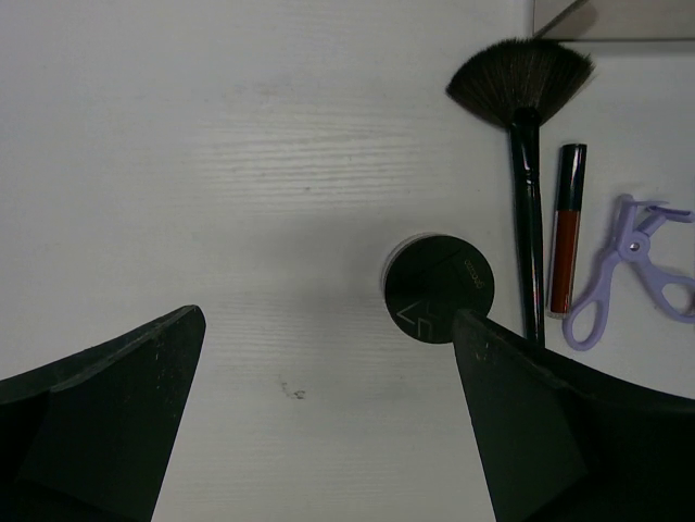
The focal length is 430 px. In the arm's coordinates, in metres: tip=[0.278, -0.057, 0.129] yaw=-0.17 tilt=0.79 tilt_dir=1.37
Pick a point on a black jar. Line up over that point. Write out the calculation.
Black jar: at (439, 291)
Going straight down, the gripper lands at: (329, 279)
Offset right in the image ~ 0.061 m
Offset up in the image ~ -0.004 m
Image right, in the arm's axes = (cos(yaw), sin(yaw)) = (cos(-0.17), sin(-0.17)) = (0.986, -0.169)
Image up, in the arm's axes = (-sin(yaw), cos(yaw)) = (0.169, 0.986)
Move = offset right * image right + offset up * image up = 0.061 * (0.986, -0.169) + (-0.004) * (0.169, 0.986) = (0.059, -0.014) m
Target = tip + move = (0.278, -0.057) + (0.059, -0.014) = (0.337, -0.071) m
Length of the move = sqrt(0.059**2 + (-0.014)**2) = 0.061 m
Lined up to begin with (within 0.02 m)? 0.061 >= 0.02, so no
